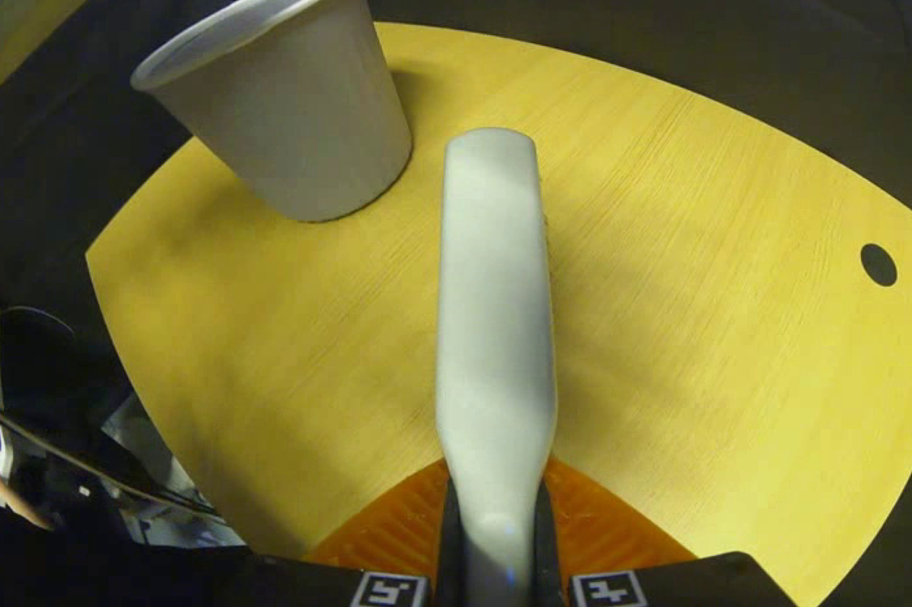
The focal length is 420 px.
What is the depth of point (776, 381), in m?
0.26
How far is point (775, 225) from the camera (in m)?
0.30
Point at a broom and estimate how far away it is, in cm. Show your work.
Pixel: (496, 346)
Edge pixels: (441, 446), (551, 446)
Size in pixels = 551 − 441 = 110 px
Physical size ≈ 3.0 cm
Depth = focal length × physical size ÷ size in pixels = 420 × 3.0 ÷ 110 = 11.5 cm
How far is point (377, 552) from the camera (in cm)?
8.3
